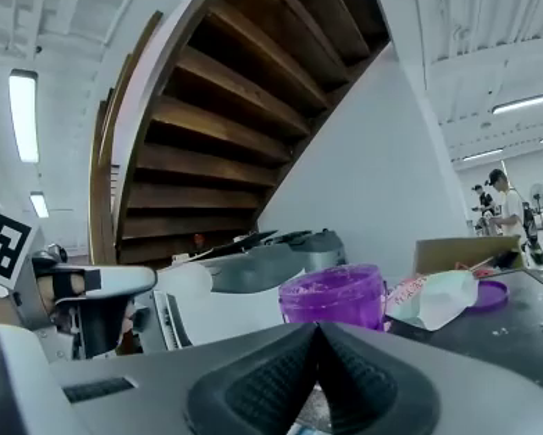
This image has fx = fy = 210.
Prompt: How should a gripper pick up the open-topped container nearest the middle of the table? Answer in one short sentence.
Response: Grip it gently by the rim and keep it upright so nothing inside spills.

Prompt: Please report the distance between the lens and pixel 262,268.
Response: 65.1 cm

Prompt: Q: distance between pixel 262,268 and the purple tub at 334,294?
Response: 42.6 cm

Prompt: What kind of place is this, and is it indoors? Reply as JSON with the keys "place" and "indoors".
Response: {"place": "workshop or warehouse-like room", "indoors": true}

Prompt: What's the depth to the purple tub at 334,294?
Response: 24.2 cm

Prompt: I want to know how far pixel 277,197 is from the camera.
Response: 196.5 cm

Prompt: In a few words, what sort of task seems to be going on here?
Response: Tabletop object handling with grippers

